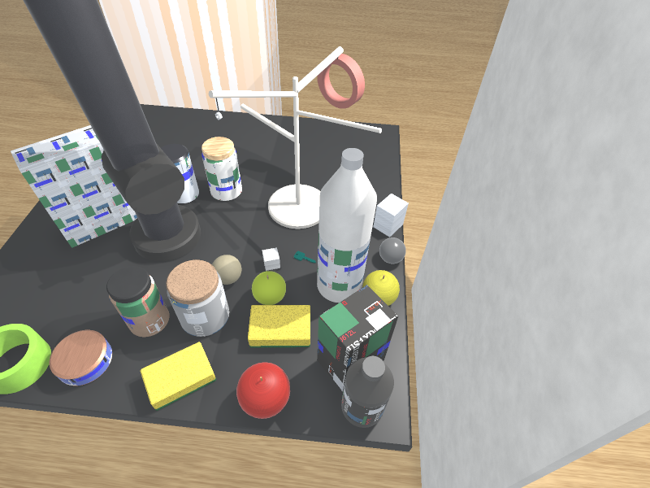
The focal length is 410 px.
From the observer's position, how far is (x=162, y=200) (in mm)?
732

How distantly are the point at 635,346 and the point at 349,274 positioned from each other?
0.401m

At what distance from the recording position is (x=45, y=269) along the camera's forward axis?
80.6 cm

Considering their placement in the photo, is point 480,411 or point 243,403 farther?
point 480,411

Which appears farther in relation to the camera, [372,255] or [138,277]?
[372,255]

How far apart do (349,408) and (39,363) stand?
1.638 feet

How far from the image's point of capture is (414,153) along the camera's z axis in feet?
7.907

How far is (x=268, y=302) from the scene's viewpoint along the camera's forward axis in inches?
29.18

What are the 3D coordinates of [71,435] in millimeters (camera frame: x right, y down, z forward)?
(-837, 631, 1357)

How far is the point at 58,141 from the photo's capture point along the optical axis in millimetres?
741

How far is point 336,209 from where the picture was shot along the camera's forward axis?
1.976 feet

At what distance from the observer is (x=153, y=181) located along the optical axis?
0.697m

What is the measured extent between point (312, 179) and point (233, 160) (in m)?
0.210

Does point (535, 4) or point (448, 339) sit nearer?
point (535, 4)

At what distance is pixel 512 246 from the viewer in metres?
0.782

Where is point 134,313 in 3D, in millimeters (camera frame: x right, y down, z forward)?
(-304, 111, 656)

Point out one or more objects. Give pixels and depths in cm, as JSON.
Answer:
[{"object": "block", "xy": [270, 259], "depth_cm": 80.4}, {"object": "box", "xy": [353, 333], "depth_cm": 57.5}, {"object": "ball", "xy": [227, 268], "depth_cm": 75.9}]

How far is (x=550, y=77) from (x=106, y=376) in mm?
887
